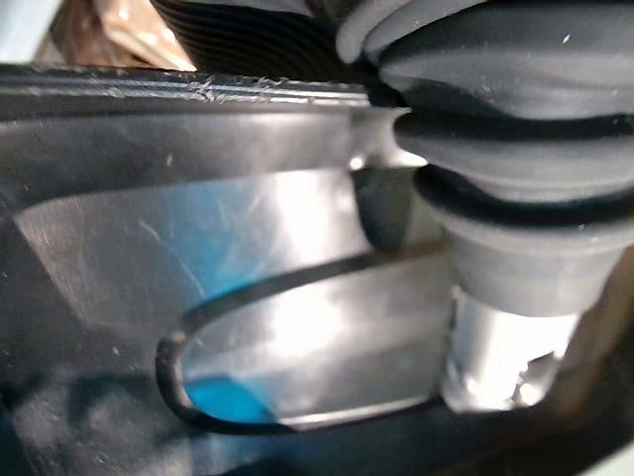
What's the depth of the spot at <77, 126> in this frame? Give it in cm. Around 6.3 cm.
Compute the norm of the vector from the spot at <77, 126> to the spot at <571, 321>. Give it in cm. Roughly 13.0 cm.
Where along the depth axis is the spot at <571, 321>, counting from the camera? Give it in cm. The camera is 8.2 cm from the spot at <571, 321>.
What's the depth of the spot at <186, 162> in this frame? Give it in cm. The spot at <186, 162> sits about 7.3 cm away.
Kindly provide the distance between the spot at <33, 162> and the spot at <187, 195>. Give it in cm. Roughly 3.1 cm.
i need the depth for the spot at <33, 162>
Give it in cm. Somewhere near 6.5 cm.
